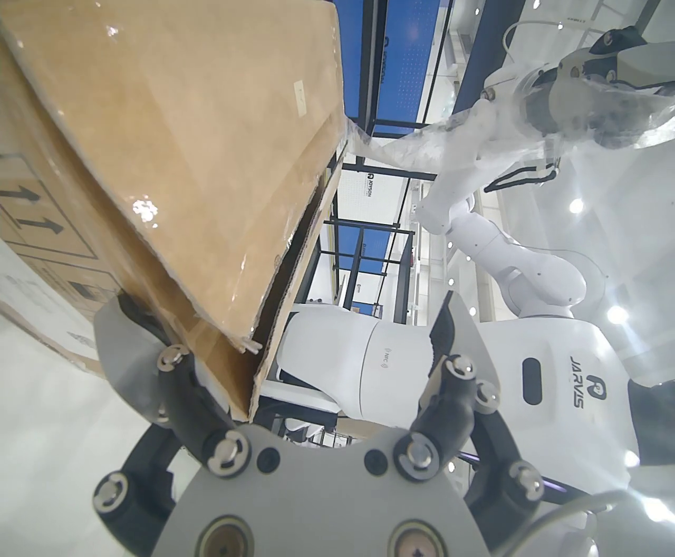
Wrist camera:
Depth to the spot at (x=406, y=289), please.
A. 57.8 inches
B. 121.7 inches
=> A
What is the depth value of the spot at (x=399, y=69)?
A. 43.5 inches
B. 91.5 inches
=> B
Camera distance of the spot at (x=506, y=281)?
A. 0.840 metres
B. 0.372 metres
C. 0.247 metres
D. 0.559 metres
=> D
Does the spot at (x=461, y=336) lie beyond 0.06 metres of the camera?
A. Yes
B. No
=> A
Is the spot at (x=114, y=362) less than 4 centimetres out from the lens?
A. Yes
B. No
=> B
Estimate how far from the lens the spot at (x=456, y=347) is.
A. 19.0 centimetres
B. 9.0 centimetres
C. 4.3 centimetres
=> B
